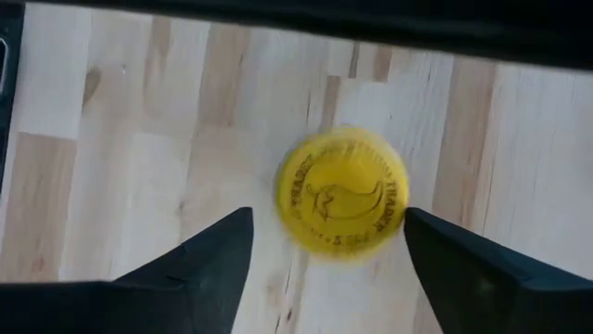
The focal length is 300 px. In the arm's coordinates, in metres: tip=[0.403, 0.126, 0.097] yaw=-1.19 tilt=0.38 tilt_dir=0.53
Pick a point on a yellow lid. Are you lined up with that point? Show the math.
Yellow lid: at (343, 179)
Where the gripper would land: (330, 219)
Error right in the picture: about 0.005 m
Error up in the picture: about 0.014 m
Picture right, in the arm's axes = (cos(yaw), sin(yaw)) = (cos(-1.19), sin(-1.19)) = (0.372, -0.928)
Picture up, in the arm's axes = (-sin(yaw), cos(yaw)) = (0.928, 0.372)
Move = error right * picture right + error up * picture up = 0.005 * (0.372, -0.928) + 0.014 * (0.928, 0.372) = (0.015, 0.001) m
Target = tip + move = (0.403, 0.126) + (0.015, 0.001) = (0.418, 0.127) m
Distance to move = sqrt(0.015^2 + 0.001^2) = 0.015 m
Lined up (within 0.02 m)? 0.015 < 0.02, so yes
